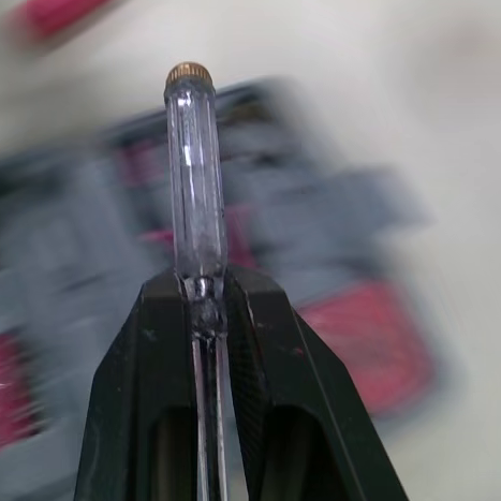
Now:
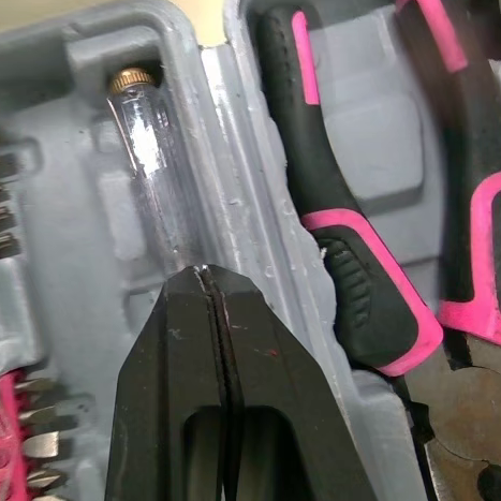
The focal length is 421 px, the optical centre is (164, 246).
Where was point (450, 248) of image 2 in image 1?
hidden
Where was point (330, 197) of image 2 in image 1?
[142, 229]
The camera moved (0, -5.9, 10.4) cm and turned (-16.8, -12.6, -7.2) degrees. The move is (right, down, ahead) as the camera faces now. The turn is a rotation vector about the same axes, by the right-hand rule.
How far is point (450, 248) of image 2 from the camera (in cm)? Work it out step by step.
In image 1: hidden, so can't triangulate
Depth ≈ 10.6 cm
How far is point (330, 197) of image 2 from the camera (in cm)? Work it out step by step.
In image 1: (142, 229)
Lens distortion: small
Without the rotation = (142, 229) rotated by (16.8, 12.6, 7.2) degrees = (248, 102)
Shift in y = 102 − 197 = -95 px
Pixels from centre = 102 − 246 = -144 px
Depth = (focal length × move down − pixels from centre × move ahead) / shift = (421 × (-5.9) − (-144) × 10.4) / (-95) = (-2483.9 − (-1497.6)) / (-95) = -986.3 / (-95) = 10.4 cm
